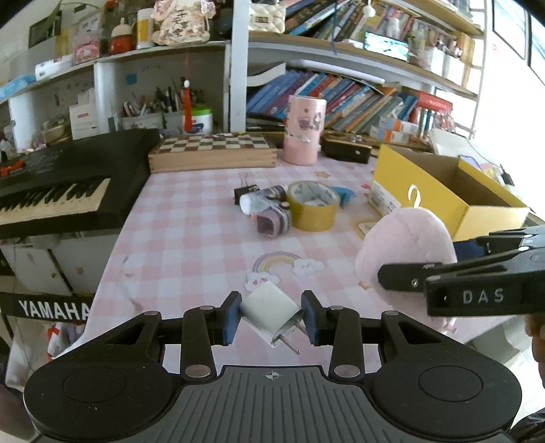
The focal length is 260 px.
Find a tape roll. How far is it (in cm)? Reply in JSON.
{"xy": [309, 210], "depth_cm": 35.7}
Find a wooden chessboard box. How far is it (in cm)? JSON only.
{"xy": [220, 151], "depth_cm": 52.2}
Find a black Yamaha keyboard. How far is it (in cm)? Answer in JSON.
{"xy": [86, 183], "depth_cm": 43.0}
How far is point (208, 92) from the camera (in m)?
0.78
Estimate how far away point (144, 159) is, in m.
0.50
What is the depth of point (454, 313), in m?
0.09
